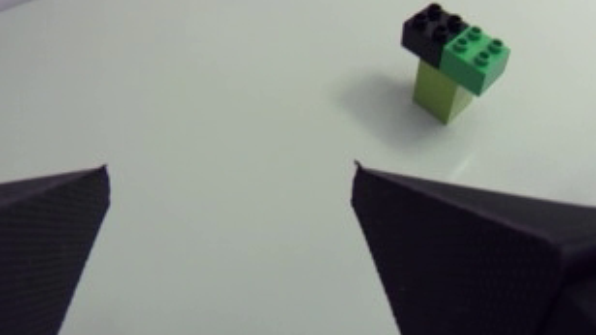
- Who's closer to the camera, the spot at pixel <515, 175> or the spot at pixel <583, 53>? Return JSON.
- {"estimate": "spot at pixel <515, 175>"}
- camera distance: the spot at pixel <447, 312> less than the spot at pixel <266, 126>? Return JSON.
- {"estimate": true}
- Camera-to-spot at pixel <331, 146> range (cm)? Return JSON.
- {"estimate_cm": 27.5}
